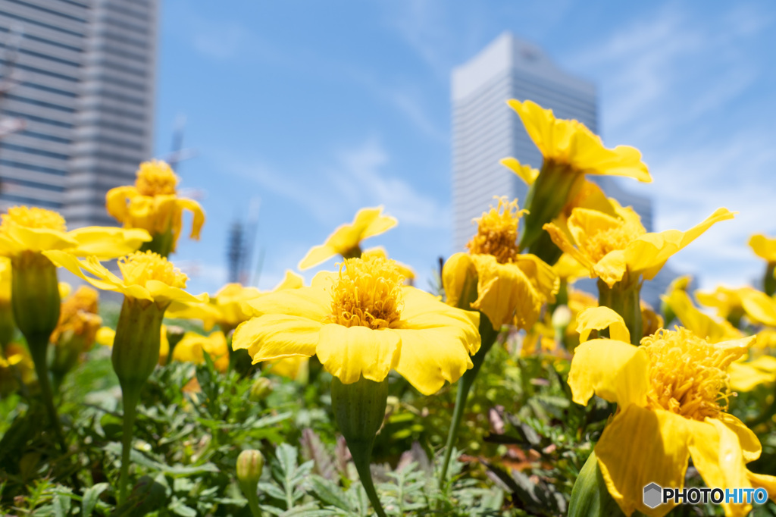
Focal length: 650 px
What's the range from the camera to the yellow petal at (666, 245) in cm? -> 12.8
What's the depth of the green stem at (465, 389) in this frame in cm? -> 14.9
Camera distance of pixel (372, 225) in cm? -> 18.9
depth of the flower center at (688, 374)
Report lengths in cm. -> 11.7
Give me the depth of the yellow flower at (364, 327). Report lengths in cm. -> 12.5
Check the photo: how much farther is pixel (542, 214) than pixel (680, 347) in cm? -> 4.2
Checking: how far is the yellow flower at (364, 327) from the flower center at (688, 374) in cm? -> 6.0
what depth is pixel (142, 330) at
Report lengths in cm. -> 15.2
